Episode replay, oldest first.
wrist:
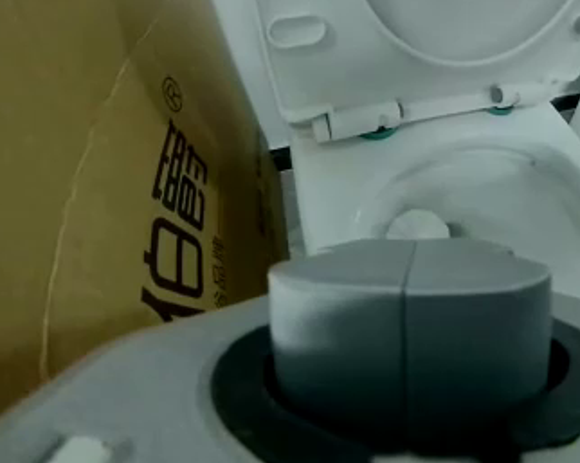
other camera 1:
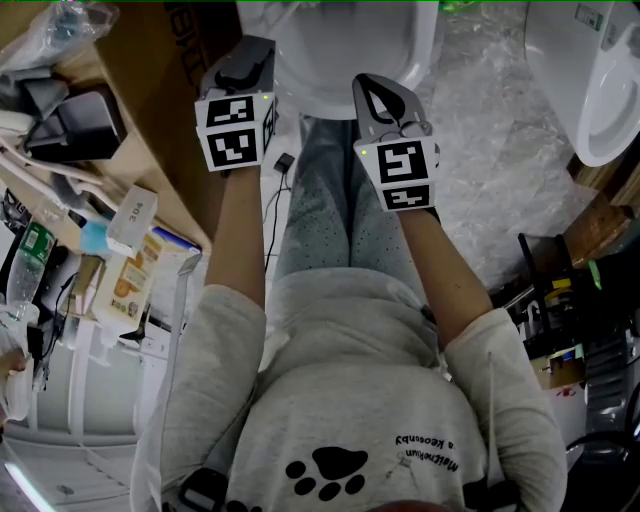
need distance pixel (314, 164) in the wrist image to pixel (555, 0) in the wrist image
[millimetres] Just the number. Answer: 296
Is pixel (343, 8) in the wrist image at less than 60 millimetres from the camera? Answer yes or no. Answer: no
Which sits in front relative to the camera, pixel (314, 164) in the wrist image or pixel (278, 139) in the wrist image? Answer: pixel (314, 164) in the wrist image
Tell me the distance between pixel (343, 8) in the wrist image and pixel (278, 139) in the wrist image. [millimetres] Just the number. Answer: 513
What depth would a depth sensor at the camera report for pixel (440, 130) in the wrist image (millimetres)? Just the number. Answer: 251
